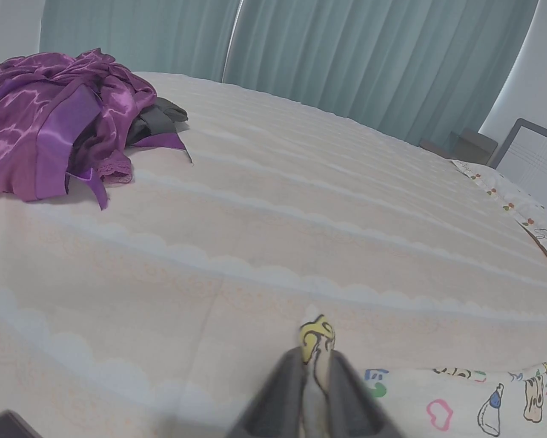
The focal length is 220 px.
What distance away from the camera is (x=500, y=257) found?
22.5 cm

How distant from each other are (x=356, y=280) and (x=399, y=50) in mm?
1397

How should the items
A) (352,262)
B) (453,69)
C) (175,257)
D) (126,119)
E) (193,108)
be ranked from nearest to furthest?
(175,257)
(352,262)
(126,119)
(193,108)
(453,69)

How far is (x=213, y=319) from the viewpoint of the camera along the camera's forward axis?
0.10m

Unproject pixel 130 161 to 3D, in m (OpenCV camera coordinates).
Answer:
(-0.137, -0.055, 0.193)

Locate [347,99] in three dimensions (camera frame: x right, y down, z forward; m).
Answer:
(0.401, -0.688, 1.134)

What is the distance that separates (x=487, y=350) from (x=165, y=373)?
211mm

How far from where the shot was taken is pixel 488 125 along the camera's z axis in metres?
0.97

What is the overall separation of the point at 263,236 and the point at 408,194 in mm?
275

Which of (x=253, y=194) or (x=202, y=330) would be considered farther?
(x=253, y=194)

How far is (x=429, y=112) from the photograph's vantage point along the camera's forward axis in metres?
1.12

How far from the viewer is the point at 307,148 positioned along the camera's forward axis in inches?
14.23

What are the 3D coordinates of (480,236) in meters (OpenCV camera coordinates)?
(0.338, 0.022, 0.265)

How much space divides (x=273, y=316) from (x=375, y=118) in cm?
137.6

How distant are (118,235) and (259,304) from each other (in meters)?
0.10

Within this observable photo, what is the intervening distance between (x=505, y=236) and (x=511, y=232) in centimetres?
9.2

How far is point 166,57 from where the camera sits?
1084 mm

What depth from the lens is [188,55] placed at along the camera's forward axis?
1077 millimetres

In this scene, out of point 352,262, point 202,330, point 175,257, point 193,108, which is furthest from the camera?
point 193,108

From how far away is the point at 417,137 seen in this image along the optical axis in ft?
4.04

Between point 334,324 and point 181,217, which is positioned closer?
point 334,324

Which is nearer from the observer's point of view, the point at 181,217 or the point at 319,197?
the point at 181,217

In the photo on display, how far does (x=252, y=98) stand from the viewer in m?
0.72
